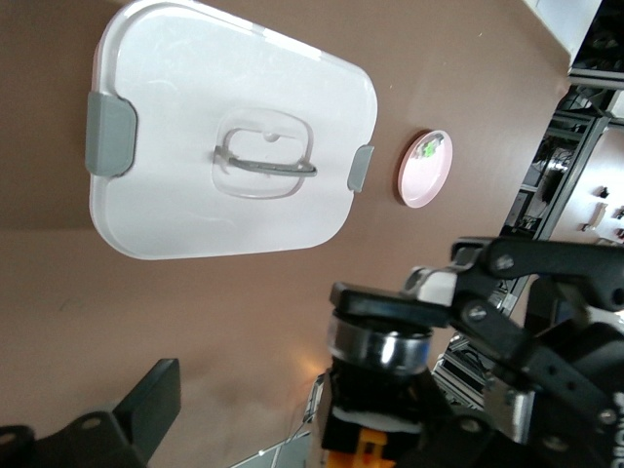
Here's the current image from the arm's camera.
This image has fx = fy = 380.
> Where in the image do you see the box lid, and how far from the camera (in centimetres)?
(235, 146), 38.4 centimeters
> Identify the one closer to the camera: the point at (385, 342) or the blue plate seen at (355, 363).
Not visible.
